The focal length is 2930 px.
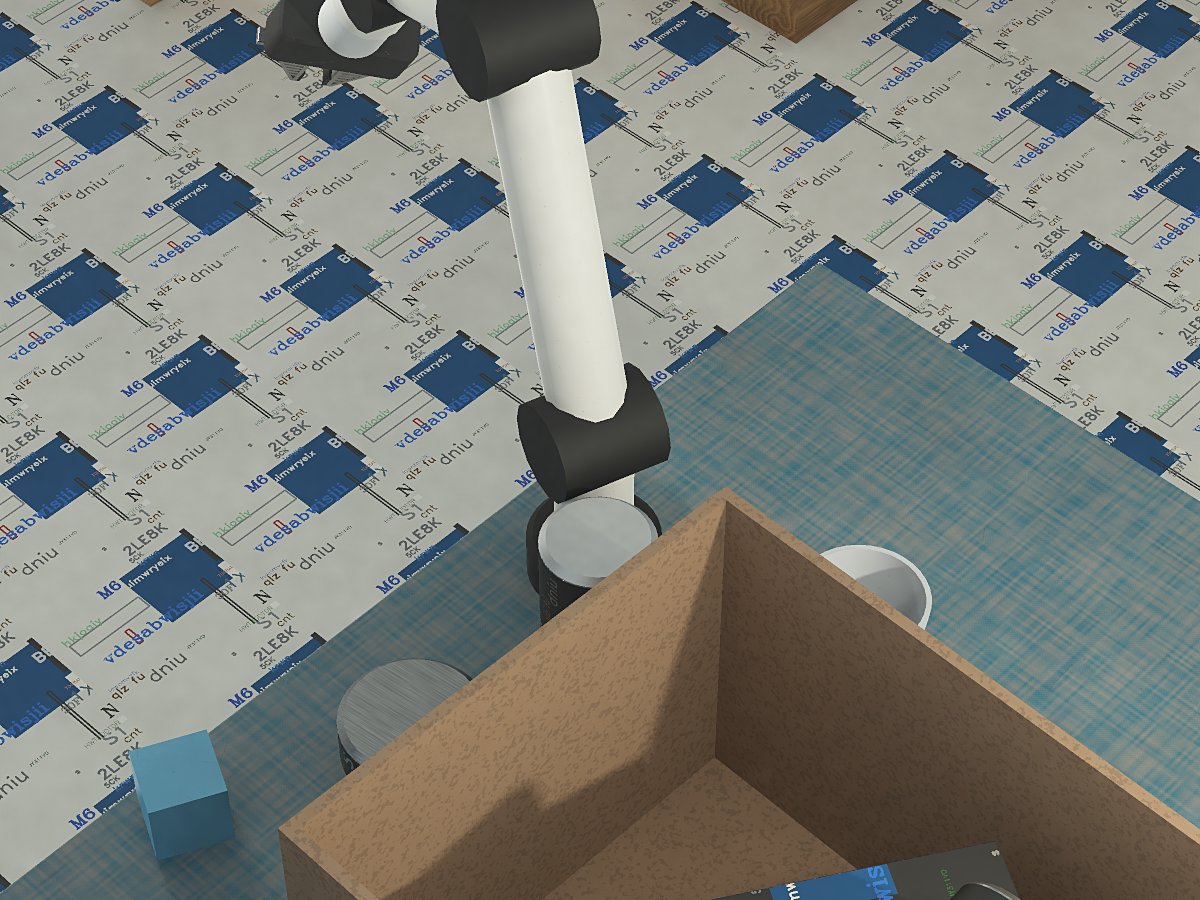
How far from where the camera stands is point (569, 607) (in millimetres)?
1440

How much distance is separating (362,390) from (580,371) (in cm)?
112.0

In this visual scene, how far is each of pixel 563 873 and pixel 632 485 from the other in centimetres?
23.3

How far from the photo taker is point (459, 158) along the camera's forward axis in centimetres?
292.9

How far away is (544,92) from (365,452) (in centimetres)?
115.9

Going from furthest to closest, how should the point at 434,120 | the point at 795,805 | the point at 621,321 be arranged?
the point at 434,120 → the point at 621,321 → the point at 795,805

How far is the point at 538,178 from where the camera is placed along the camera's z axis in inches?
61.14

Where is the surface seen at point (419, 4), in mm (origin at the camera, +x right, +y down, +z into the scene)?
(-99, -244, 1607)

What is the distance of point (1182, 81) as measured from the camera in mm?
3008

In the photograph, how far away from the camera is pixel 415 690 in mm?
1639

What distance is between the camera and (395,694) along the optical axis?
1638 mm

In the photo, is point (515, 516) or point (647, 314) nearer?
point (515, 516)

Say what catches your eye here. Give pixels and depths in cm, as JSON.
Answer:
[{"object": "block", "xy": [182, 794], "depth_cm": 158.0}]

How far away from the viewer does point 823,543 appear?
1.759 m

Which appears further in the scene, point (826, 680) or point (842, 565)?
point (842, 565)

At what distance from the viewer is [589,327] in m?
1.601

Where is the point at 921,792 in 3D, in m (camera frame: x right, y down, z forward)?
(0.165, 0.175, 1.502)

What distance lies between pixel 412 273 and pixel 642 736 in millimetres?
1309
